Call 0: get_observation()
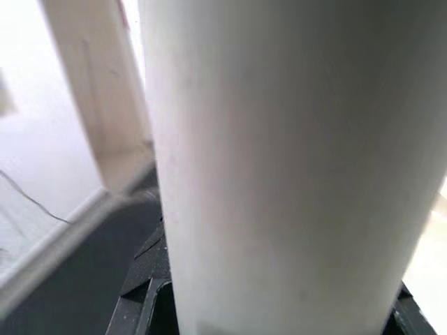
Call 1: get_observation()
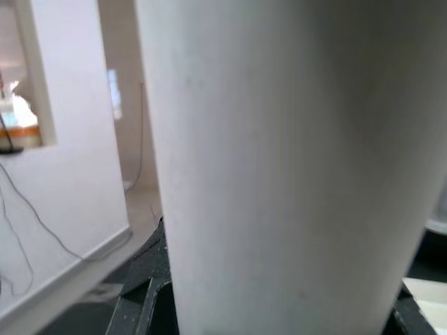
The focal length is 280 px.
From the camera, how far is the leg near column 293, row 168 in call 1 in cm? 4.3
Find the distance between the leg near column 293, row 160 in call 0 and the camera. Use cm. 4.3
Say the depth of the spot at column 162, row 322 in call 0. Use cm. 6.1
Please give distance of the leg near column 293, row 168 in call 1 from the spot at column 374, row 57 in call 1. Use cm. 1.9
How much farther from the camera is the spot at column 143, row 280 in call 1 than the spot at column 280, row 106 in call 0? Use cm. 2.5
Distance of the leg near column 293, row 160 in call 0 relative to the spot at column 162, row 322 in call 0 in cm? 4.6
